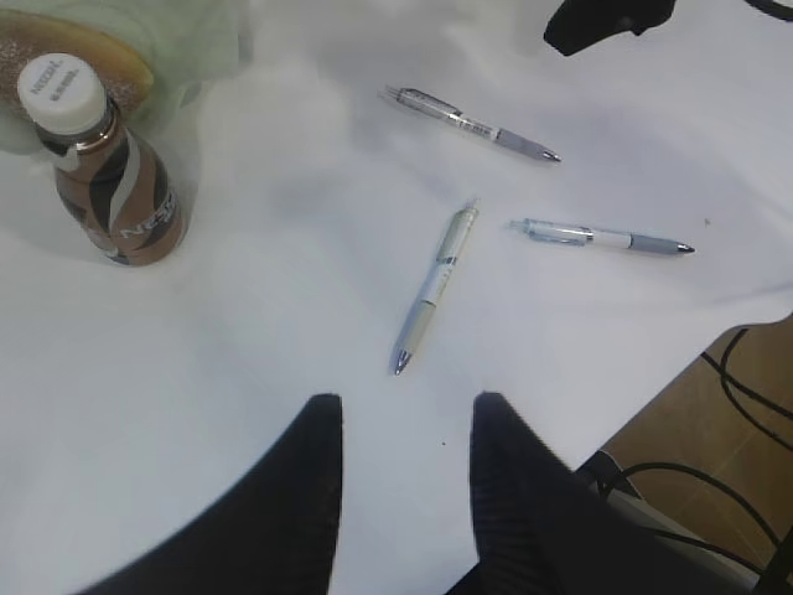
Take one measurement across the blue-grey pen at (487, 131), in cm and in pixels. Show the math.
True size ~ 14.7 cm
Edge pixels: (387, 87), (556, 162)
Size in the image = sqrt((556 - 387)**2 + (162 - 87)**2) = 185 px
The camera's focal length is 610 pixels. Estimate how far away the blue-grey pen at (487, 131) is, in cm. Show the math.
Depth = focal length * true size / size in the image = 610 * 14.7 / 185 = 48.5 cm
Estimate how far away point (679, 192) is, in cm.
50.3
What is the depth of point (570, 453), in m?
0.422
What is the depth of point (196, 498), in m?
0.373
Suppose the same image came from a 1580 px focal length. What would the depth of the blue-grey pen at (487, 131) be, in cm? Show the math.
Depth = focal length * true size / size in the image = 1580 * 14.7 / 185 = 125.5 cm
